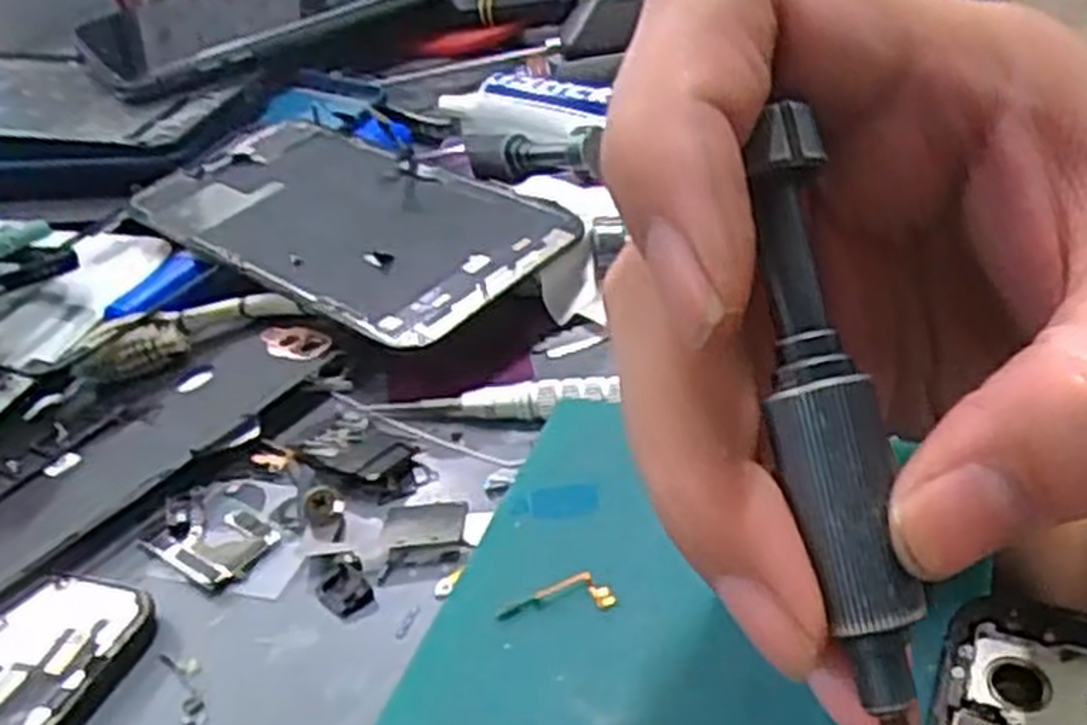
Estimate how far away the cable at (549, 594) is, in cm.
20.7
